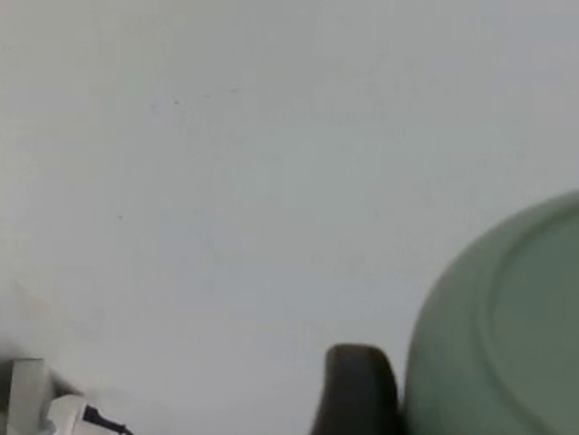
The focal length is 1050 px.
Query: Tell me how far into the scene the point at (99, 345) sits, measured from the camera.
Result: roughly 47.4 inches
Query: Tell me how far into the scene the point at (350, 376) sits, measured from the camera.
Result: roughly 4.1 inches
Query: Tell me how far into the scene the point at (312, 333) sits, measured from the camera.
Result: roughly 46.7 inches
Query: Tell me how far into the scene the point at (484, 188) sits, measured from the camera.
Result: roughly 35.0 inches
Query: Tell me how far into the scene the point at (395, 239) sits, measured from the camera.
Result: roughly 38.4 inches
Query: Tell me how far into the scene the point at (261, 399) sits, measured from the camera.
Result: roughly 55.3 inches
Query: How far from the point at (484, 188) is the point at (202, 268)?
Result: roughly 11.4 inches
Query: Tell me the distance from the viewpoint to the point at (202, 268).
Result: roughly 40.2 inches
